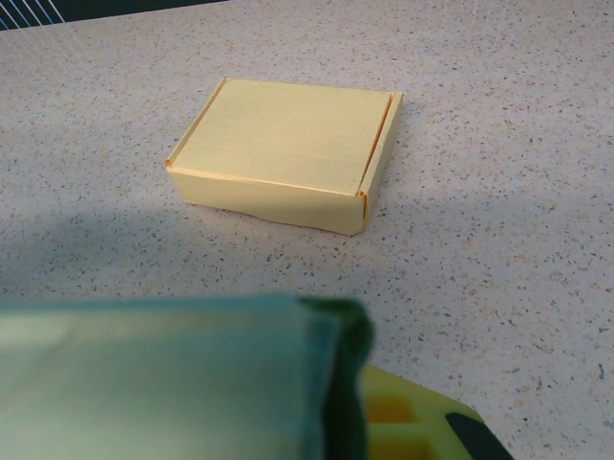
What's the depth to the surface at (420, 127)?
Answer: Roughly 0.310 metres.
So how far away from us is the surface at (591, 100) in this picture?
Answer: Roughly 0.298 metres.
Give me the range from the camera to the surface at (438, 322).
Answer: Roughly 0.224 metres.
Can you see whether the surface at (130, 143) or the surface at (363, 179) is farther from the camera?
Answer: The surface at (130, 143).
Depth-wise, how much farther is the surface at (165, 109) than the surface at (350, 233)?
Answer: Roughly 0.116 metres.
